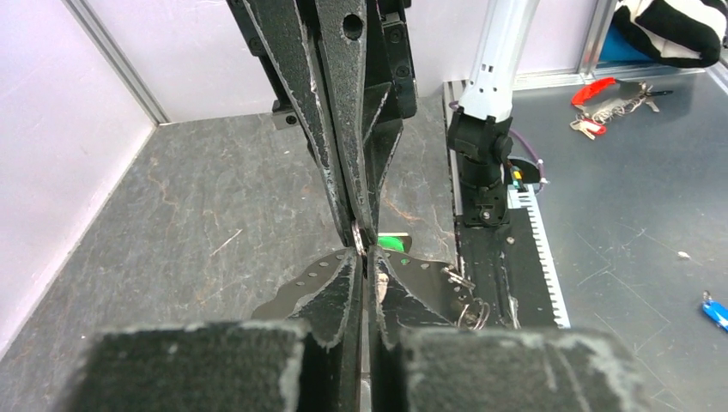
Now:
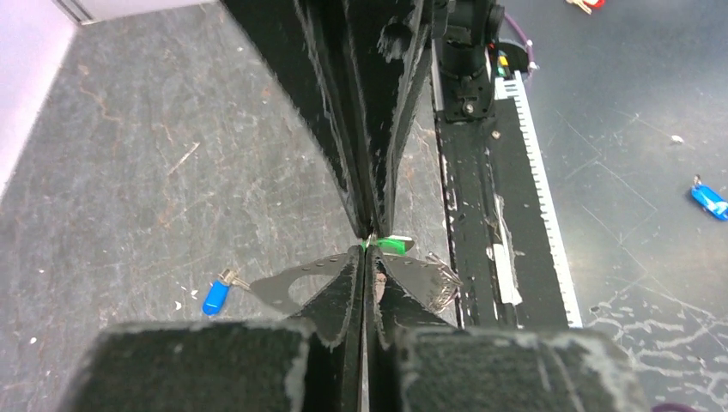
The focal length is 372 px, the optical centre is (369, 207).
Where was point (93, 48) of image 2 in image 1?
[165, 144]
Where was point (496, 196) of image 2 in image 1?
[511, 297]
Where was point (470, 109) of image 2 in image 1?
[486, 216]
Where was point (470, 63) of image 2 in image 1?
[487, 176]
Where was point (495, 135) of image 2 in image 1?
[510, 240]
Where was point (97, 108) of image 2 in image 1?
[159, 193]
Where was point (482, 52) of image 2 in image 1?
[497, 167]
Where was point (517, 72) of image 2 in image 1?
[529, 185]
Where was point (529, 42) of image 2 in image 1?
[540, 160]
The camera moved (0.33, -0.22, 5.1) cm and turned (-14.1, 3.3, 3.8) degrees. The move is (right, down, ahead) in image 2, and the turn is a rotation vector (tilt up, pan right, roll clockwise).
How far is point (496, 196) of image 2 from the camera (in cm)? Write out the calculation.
In image 1: (511, 297)
Lens distortion: small
Corrected for the turn = (511, 297) rotated by (14.1, -3.3, -3.8) degrees = (486, 195)
Parallax in x = 486 - 496 = -10 px
Pixels from centre = 486 - 369 = 117 px
Depth = (focal length * move right - pixels from centre * move ahead) / parallax = (372 * 0.33 - 117 * 5.1) / (-10) = (122.76 - 596.7) / (-10) = -473.94 / (-10) = 47.4 cm
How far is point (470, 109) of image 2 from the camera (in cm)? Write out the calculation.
In image 1: (486, 216)
Lens distortion: small
Corrected for the turn = (486, 216) rotated by (14.1, -3.3, -3.8) degrees = (463, 116)
Parallax in x = 463 - 470 = -7 px, too small to triangulate
Depth by eye ~ 52.0 cm
